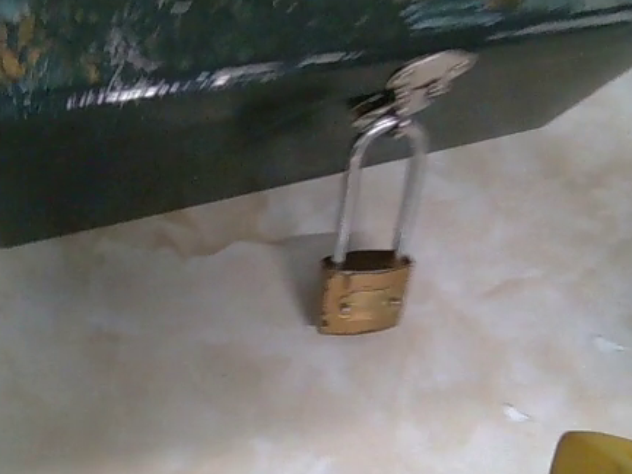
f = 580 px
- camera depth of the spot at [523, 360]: 22 cm
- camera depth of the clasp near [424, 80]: 15 cm
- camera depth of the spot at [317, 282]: 20 cm
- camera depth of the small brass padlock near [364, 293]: 19 cm
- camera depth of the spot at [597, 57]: 18 cm
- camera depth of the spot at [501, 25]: 15 cm
